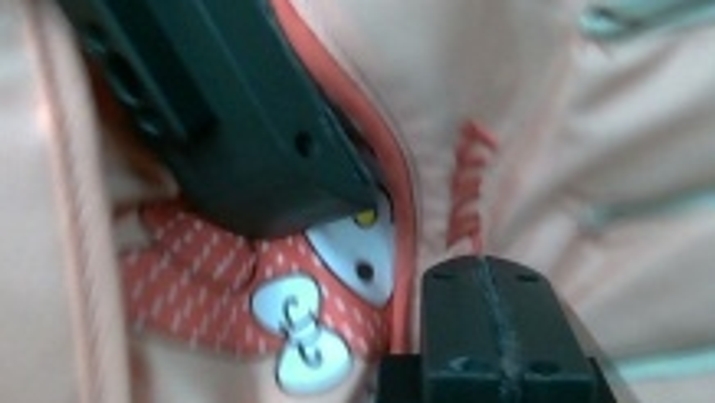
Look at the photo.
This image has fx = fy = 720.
> the depth at the spot at x=473, y=306?
The depth is 8.9 cm.
> Let me know the depth of the spot at x=496, y=375.
Somewhere near 7.3 cm.
> Tell me the distance from the viewpoint to the spot at x=441, y=384.
7.4 cm, roughly.
> How far away from the viewer does the spot at x=549, y=352 sit?
7.6 cm or so.
